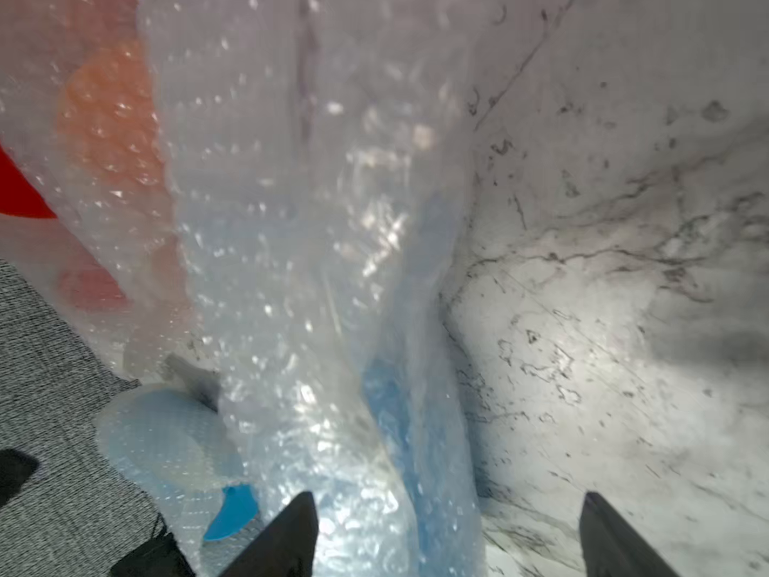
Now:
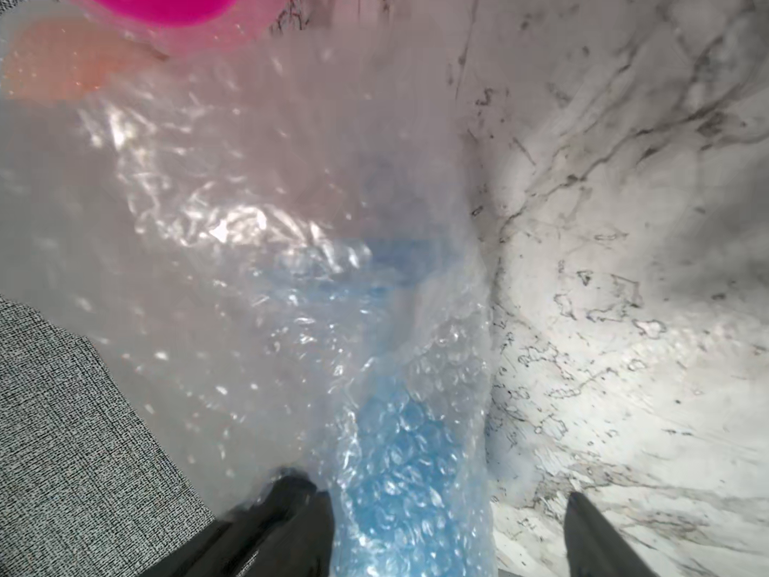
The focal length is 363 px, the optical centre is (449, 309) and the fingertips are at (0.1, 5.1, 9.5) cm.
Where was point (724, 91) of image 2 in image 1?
[693, 255]
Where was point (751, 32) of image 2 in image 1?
[727, 225]
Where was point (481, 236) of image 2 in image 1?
[453, 260]
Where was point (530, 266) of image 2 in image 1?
[487, 307]
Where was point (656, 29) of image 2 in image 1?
[666, 183]
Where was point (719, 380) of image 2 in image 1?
[603, 450]
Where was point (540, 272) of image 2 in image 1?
[494, 315]
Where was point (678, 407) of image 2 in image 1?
[566, 459]
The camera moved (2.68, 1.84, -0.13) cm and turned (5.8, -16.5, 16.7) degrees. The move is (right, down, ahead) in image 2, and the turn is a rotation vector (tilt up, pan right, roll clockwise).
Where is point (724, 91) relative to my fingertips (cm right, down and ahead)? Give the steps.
Match in image 1: (693, 255)
Lens distortion: small
Without the rotation = (693, 255) rotated by (-5.8, 16.5, -16.7) degrees = (846, 179)
Disparity in x = 846 - 724 = 122 px
Pixels from centre = 846 - 449 = 397 px
Depth = (focal length * move right - pixels from centre * move ahead) / disparity = (363 * 2.68 - 397 * (-0.13)) / 122 = (972.84 - (-51.61)) / 122 = 1024.45 / 122 = 8.4 cm
Right of the camera ≈ 6.4 cm
Down from the camera ≈ -4.7 cm
Offset = (right, down, depth) - fingertips = (6.4, -4.7, 8.4) - (0.1, 5.1, 9.5) = (6.3, -9.8, -1.1) cm
If I closed now, would that point be between the fingertips? no
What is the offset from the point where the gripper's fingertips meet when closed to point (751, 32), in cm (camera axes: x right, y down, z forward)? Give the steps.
Match in image 1: (727, 225)
Lens distortion: small
Without the rotation = (727, 225) rotated by (-5.8, 16.5, -16.7) degrees = (882, 128)
Disparity in x = 882 - 751 = 131 px
Pixels from centre = 882 - 449 = 433 px
Depth = (focal length * move right - pixels from centre * move ahead) / disparity = (363 * 2.68 - 433 * (-0.13)) / 131 = (972.84 - (-56.29)) / 131 = 1029.13 / 131 = 7.9 cm
Right of the camera ≈ 6.6 cm
Down from the camera ≈ -5.6 cm
Offset = (right, down, depth) - fingertips = (6.6, -5.6, 7.9) - (0.1, 5.1, 9.5) = (6.5, -10.7, -1.6) cm
If I closed now, would that point be between the fingertips? no
